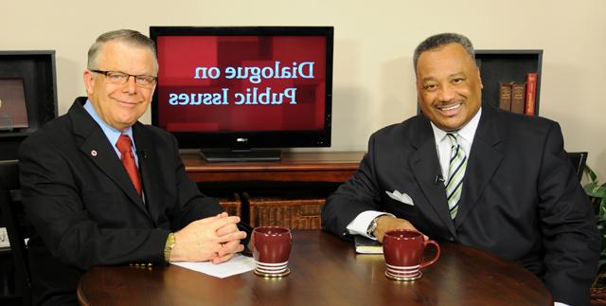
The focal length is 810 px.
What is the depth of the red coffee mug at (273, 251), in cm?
201.0
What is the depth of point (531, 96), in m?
4.277
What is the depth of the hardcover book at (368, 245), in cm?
229.7
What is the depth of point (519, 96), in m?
4.277
